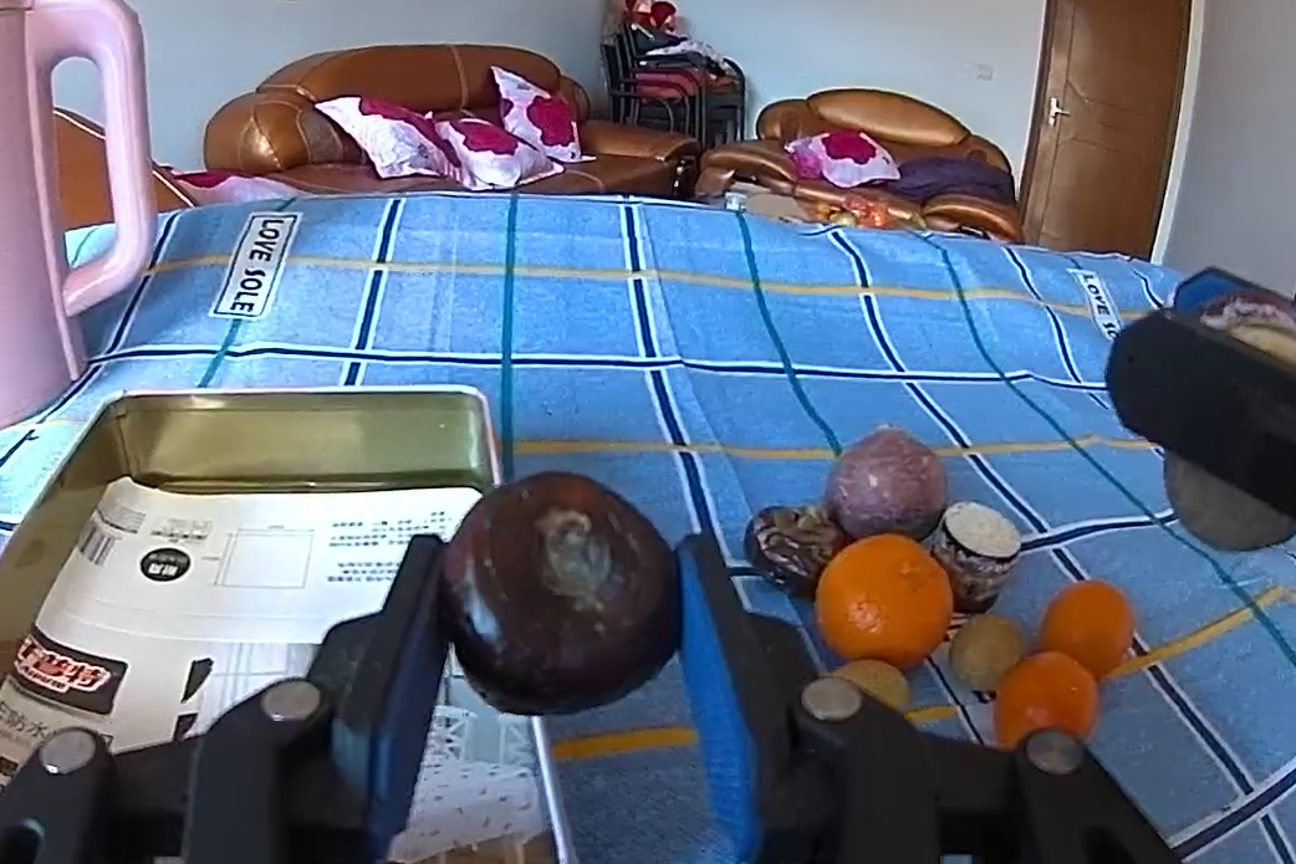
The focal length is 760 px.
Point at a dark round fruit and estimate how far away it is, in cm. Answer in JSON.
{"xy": [559, 593], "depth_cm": 10.5}
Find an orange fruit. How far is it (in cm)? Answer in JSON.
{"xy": [883, 593], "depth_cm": 21.0}
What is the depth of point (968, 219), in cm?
297.2
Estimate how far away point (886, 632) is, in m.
0.206
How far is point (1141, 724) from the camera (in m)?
0.182
